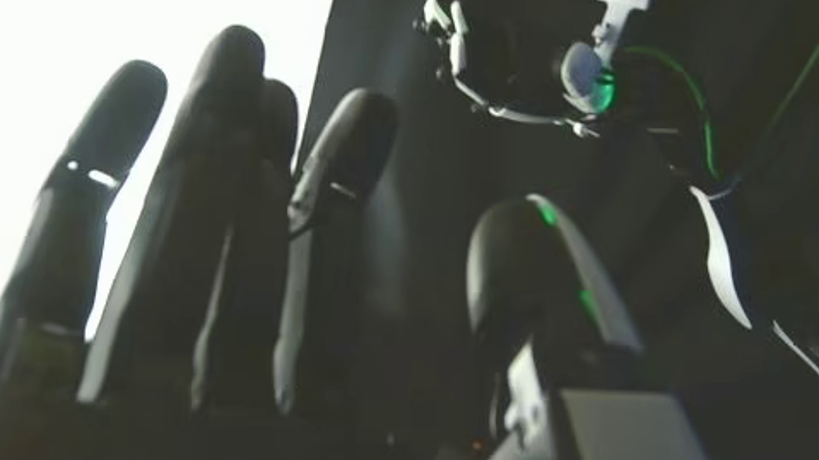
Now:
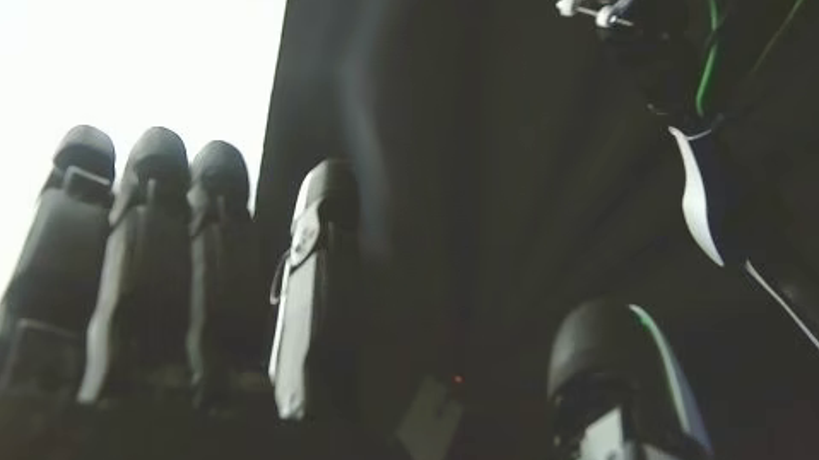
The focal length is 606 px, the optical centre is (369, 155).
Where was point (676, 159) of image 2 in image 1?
[698, 219]
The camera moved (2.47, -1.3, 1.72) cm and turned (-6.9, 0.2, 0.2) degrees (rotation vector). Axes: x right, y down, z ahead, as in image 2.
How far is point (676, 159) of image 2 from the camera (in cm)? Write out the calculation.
In image 1: (698, 219)
Lens distortion: too large to triangulate
Estimated depth: about 70.5 cm
